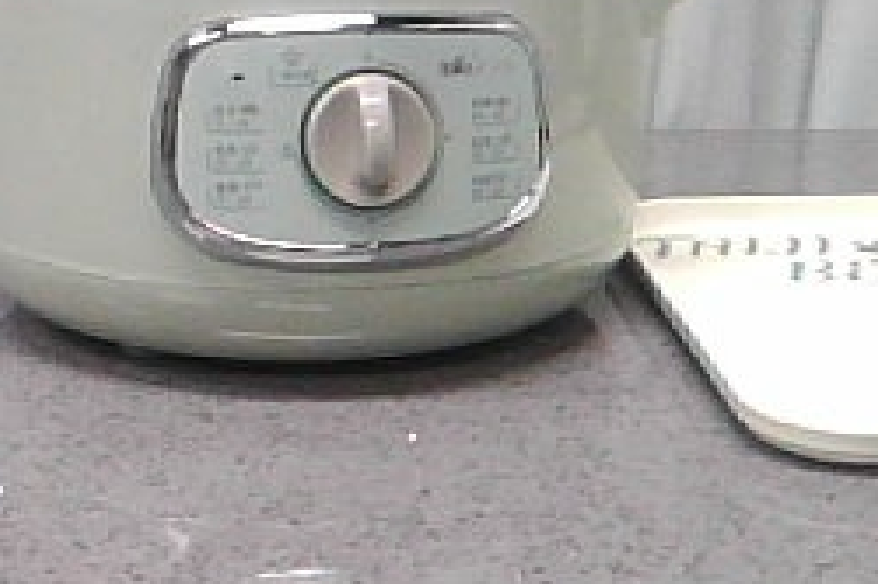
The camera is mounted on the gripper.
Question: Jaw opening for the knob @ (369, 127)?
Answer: about 39 millimetres

